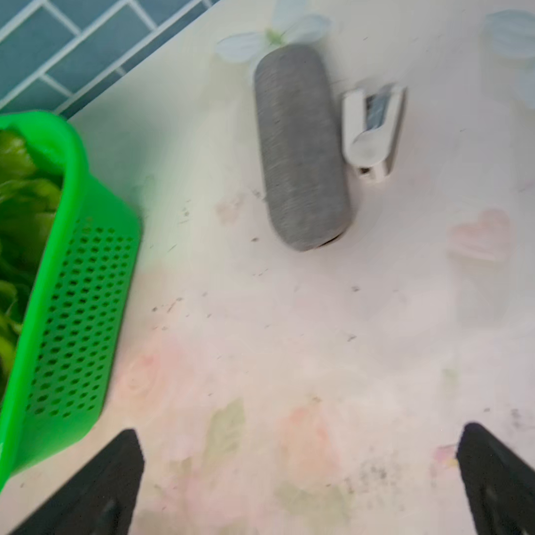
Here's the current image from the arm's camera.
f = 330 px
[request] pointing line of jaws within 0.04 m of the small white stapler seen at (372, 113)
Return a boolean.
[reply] false
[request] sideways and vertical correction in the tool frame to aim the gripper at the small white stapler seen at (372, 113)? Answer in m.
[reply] 0.054 m to the right, 0.062 m up.
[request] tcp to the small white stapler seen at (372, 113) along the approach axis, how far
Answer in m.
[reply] Approx. 0.189 m.
